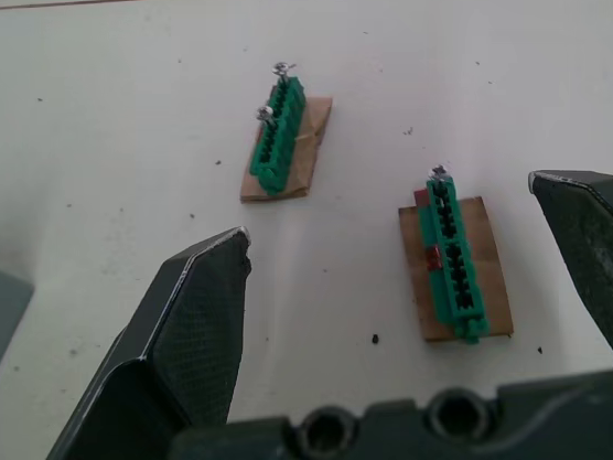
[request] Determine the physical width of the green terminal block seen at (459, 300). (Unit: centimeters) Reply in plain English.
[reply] Width-wise, the green terminal block seen at (459, 300) comes in at 1.2 cm.
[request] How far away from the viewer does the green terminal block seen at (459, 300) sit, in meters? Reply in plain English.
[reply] From where the picture was taken, the green terminal block seen at (459, 300) is about 0.105 m away.
